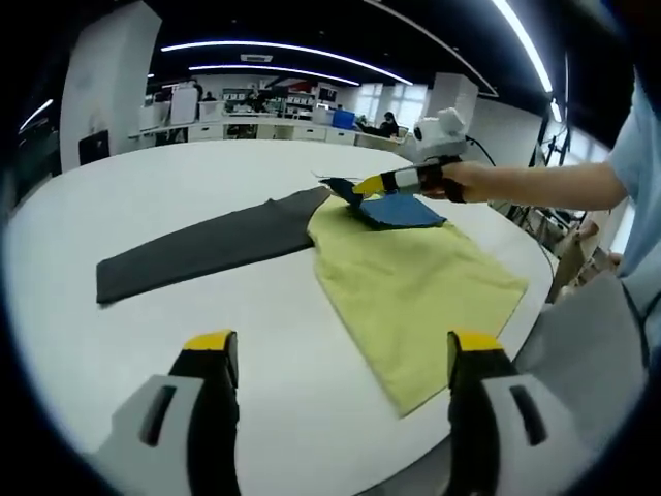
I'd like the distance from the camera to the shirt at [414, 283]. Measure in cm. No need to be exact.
27
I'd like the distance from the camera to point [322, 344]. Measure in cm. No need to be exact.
19
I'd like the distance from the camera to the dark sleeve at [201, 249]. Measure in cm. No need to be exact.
24
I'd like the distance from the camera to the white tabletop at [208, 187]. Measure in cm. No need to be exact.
40
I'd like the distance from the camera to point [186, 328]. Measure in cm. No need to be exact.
17
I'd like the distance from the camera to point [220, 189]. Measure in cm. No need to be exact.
40
